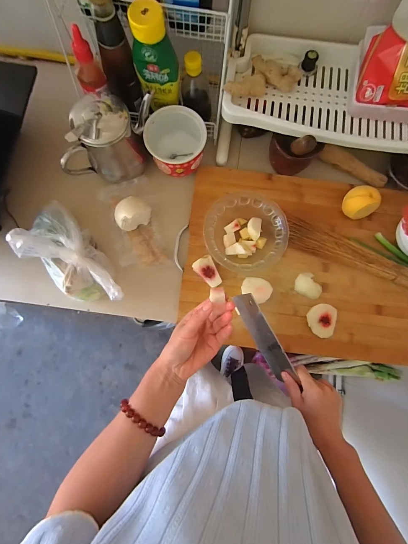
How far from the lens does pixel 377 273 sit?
0.529m

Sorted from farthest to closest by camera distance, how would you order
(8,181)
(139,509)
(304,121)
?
(8,181) > (304,121) > (139,509)

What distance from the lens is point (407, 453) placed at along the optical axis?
2.328 feet

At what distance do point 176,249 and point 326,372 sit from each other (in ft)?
2.716

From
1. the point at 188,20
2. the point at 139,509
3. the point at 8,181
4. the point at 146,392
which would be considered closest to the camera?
the point at 139,509

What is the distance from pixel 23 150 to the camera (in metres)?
0.574

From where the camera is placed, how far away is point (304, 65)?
1.691 feet

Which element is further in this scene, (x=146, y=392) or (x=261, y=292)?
(x=261, y=292)

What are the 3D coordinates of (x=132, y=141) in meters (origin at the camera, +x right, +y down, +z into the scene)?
(-0.147, -0.267, 0.532)

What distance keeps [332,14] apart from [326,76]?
0.327 feet

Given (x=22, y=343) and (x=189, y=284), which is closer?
(x=189, y=284)

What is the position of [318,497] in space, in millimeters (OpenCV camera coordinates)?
(113, 221, 251)

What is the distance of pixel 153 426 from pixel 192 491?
0.341 feet

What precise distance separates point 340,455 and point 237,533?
0.237 metres

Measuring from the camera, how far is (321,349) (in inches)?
20.63

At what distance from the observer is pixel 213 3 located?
439 millimetres

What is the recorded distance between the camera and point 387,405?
79.6 cm

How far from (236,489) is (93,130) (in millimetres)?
586

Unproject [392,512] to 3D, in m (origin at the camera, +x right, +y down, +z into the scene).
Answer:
(0.533, 0.677, 0.715)

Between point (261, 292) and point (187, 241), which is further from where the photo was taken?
point (187, 241)

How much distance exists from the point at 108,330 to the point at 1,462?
733 mm

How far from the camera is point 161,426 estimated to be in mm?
333

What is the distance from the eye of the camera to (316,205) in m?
0.571
